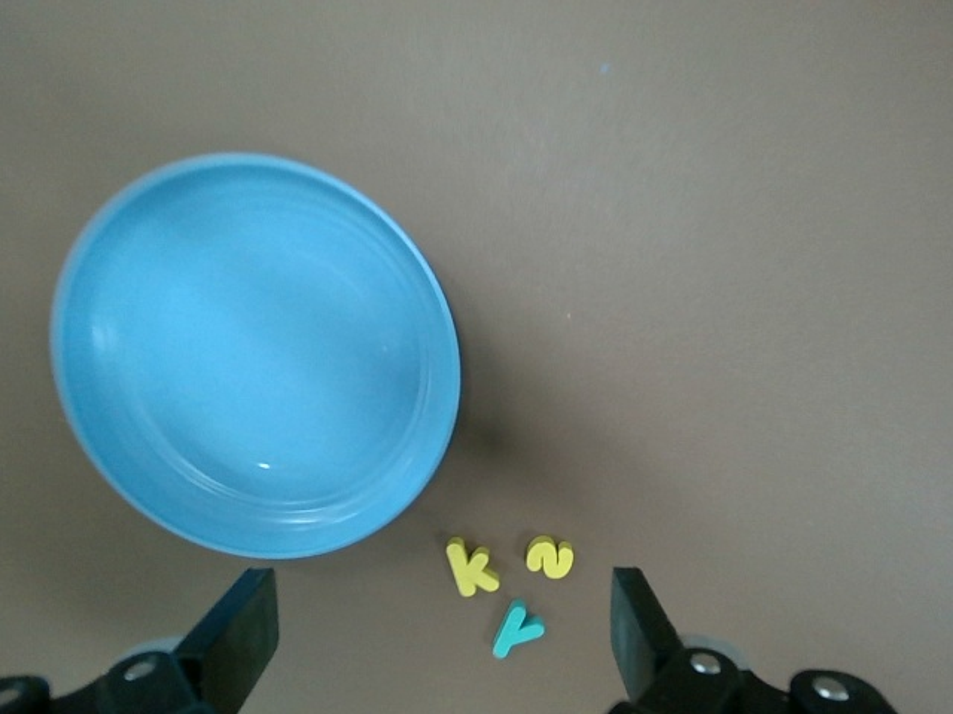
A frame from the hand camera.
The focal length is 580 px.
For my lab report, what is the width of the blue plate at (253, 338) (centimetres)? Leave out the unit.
19.8

